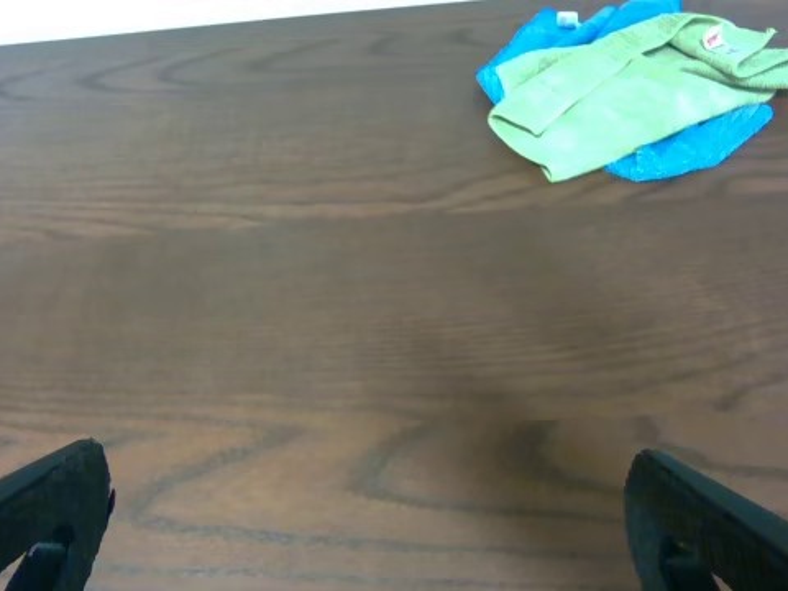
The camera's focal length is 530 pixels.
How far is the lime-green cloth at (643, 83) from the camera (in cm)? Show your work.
Real size ≈ 25.6 cm
Opposite edges: (498, 132), (767, 42)
Apparent size = √((767 − 498)² + (132 − 42)²) = 284 px
Depth = focal length × real size / apparent size = 530 × 25.6 / 284 = 47.8 cm
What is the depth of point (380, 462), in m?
0.32
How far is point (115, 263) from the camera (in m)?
0.43
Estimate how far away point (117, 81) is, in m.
0.59
